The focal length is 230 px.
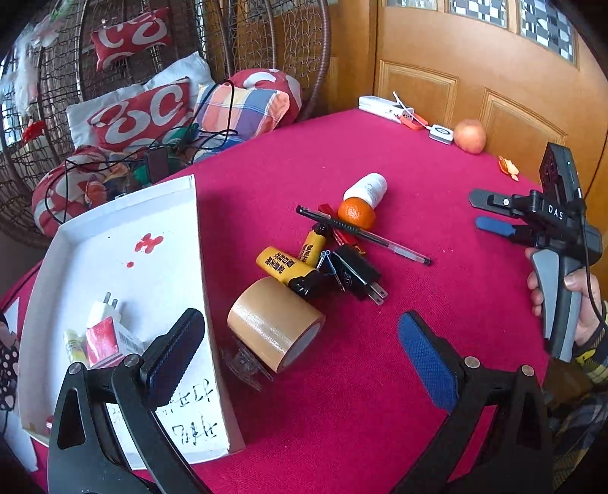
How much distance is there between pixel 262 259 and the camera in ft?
0.68

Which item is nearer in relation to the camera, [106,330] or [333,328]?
[106,330]

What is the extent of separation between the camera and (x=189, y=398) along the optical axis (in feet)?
0.43

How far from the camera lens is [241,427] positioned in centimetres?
12.3

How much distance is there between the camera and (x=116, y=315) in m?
0.16

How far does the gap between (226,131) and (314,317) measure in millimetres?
510

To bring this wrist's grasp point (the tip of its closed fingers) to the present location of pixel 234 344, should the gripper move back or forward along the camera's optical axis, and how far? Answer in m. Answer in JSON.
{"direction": "forward", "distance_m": 0.034}

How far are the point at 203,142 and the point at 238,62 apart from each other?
0.45m

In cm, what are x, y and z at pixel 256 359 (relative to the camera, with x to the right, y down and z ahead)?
(-3.1, 7.8, 15.1)

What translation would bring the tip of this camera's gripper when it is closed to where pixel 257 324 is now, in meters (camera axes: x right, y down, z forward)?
(-0.026, 0.012, 0.006)

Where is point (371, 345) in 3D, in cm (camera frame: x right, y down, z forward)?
(5.5, 7.5, 16.5)

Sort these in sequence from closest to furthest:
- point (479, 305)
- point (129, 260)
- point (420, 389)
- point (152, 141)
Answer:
point (420, 389)
point (479, 305)
point (129, 260)
point (152, 141)

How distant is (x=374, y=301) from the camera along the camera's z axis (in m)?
0.19

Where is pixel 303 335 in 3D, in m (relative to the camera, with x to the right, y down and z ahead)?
(0.002, 0.057, 0.146)

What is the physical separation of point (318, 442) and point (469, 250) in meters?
0.25

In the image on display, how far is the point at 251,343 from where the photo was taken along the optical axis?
0.14 m

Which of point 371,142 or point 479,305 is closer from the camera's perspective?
point 479,305

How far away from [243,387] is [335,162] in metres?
0.33

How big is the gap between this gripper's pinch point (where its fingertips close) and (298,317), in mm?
9

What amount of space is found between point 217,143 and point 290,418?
0.55 m

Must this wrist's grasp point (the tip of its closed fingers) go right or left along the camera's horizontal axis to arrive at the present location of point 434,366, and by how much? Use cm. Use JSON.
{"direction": "right", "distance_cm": 5.2}

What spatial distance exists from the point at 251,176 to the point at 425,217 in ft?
0.81

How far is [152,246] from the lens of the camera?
0.775 feet

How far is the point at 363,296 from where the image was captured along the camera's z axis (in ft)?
0.62

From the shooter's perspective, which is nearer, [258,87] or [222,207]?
[222,207]

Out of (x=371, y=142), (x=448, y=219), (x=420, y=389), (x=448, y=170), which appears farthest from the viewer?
(x=371, y=142)

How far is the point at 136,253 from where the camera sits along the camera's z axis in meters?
0.23
